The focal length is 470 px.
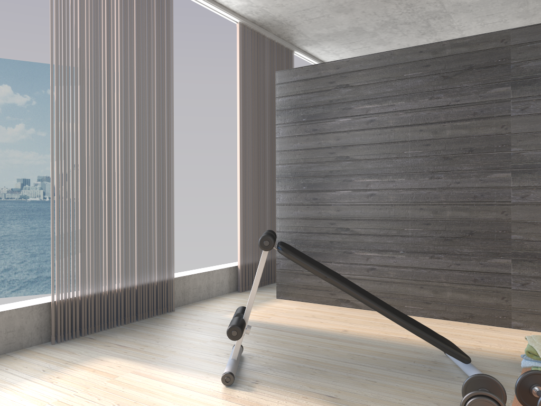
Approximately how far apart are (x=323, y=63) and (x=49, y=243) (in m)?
29.9

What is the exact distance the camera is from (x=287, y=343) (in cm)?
303

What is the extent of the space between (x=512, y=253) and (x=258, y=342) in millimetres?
1914

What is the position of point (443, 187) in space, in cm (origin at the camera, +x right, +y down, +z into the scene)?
(133, -12, 360)

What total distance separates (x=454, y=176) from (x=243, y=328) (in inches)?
82.8

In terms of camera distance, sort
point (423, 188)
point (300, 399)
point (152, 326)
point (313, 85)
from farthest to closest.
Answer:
1. point (313, 85)
2. point (423, 188)
3. point (152, 326)
4. point (300, 399)

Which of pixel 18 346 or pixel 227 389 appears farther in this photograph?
pixel 18 346

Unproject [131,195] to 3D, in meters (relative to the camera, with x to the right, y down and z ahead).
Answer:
(-1.05, -0.05, 3.55)

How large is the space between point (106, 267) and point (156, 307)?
60cm

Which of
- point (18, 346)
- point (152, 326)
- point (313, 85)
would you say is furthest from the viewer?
point (313, 85)

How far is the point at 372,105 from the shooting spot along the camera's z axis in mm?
3909

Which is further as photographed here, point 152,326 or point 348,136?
point 348,136

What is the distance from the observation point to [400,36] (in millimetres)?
5257

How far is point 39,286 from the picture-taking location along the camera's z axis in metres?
29.7

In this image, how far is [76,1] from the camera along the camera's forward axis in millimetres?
3160

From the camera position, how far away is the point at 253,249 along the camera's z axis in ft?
16.1

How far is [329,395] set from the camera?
221cm

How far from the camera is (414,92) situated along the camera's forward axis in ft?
12.2

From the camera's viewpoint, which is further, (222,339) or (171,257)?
(171,257)

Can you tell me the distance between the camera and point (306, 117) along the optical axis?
4.24 meters

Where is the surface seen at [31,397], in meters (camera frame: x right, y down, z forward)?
(-1.12, 0.91, 2.20)

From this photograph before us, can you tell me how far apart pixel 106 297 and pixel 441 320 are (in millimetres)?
2523

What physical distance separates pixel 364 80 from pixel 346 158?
2.20 ft
